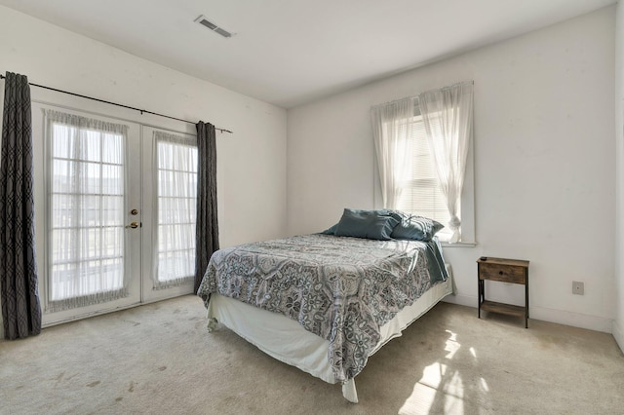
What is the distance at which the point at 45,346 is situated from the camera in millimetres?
2238

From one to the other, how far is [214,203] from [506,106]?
11.6 ft

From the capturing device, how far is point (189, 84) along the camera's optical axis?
12.0 ft

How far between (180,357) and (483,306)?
2714 mm

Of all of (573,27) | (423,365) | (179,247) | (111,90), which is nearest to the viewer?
(423,365)

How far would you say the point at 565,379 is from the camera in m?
1.75

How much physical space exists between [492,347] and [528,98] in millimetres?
2333

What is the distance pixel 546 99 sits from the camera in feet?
8.72

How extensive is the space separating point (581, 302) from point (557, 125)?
162cm

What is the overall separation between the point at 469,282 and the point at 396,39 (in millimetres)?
2667

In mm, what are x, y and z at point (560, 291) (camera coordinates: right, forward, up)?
(2293, 2598, -779)

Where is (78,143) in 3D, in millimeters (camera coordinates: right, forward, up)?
(-2290, 2756, 626)

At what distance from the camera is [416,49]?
3.02 m

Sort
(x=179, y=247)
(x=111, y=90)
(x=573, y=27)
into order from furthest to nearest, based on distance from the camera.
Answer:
1. (x=179, y=247)
2. (x=111, y=90)
3. (x=573, y=27)

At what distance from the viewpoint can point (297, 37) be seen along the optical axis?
9.25ft

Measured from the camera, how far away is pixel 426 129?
10.8ft

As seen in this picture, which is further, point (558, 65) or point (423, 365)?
point (558, 65)

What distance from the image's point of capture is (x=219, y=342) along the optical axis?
229cm

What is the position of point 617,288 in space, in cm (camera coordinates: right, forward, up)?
(251, 231, -67)

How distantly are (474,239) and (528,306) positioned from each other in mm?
772

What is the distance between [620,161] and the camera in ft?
7.24

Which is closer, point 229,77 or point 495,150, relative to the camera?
point 495,150

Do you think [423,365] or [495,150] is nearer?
[423,365]
